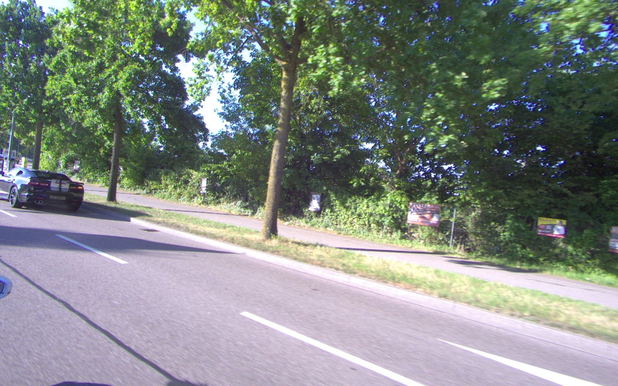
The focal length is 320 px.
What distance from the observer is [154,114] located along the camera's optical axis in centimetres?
1356

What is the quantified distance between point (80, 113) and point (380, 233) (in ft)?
52.6

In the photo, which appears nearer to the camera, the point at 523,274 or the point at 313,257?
the point at 313,257

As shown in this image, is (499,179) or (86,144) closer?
(499,179)

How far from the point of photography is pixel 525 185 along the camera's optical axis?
40.6ft

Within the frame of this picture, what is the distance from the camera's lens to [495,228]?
11845mm

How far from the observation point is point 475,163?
37.7 ft

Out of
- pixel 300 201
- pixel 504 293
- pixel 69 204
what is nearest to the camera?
pixel 504 293

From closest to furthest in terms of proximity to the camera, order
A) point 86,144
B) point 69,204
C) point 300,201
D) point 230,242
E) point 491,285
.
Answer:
point 491,285 → point 230,242 → point 69,204 → point 300,201 → point 86,144

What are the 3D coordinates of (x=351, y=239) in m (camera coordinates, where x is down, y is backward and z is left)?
(1.45, -12.64, -1.62)

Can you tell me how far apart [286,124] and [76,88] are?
32.5 feet

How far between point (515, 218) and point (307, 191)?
8.63 m

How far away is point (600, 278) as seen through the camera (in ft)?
30.5

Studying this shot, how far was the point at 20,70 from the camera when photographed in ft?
58.9

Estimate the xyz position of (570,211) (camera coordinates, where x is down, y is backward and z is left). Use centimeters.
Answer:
(34, -1090, -894)

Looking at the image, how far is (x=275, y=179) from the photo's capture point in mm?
9570

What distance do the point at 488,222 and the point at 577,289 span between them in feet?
12.9

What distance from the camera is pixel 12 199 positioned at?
10.9 m

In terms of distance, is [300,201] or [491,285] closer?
[491,285]

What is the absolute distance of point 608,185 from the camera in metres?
11.2

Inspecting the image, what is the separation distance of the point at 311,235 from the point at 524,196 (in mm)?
7649

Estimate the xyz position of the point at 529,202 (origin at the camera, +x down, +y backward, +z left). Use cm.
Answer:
(2, -1093, -753)

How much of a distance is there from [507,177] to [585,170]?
9.77ft
